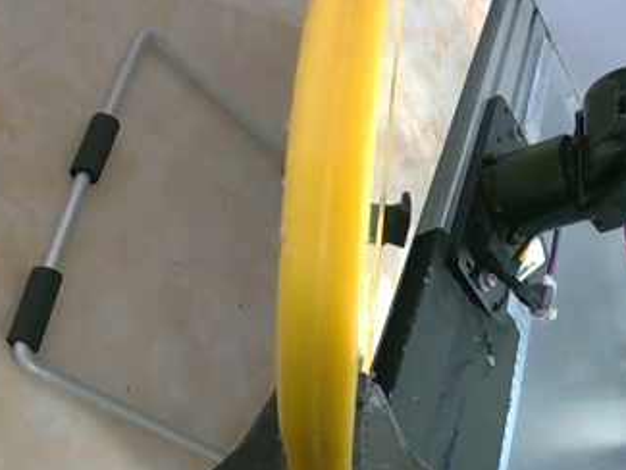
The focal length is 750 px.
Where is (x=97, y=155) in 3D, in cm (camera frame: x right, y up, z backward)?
(-7.7, 2.8, -27.2)

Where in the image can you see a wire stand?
[91,149]

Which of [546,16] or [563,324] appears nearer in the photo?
[563,324]

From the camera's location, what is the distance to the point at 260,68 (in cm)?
37.5

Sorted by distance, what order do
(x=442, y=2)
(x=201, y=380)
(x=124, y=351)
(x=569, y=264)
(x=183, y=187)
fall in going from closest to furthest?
1. (x=124, y=351)
2. (x=201, y=380)
3. (x=183, y=187)
4. (x=442, y=2)
5. (x=569, y=264)

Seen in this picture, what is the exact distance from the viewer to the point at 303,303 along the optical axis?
0.230 feet

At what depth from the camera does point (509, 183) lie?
51.8 cm

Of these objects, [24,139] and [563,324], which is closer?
[24,139]

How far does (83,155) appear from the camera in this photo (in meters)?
0.268

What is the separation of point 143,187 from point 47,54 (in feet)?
0.188

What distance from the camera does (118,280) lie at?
0.890 ft

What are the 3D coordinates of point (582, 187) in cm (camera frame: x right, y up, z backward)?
(17.3, 3.0, -48.5)

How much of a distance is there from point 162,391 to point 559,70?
64.7 cm

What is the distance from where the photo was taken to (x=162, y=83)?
0.316m

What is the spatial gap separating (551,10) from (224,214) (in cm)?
58.0

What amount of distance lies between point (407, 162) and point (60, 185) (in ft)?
0.851

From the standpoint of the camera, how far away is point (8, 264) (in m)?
0.238

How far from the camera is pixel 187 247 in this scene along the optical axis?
30.2 centimetres
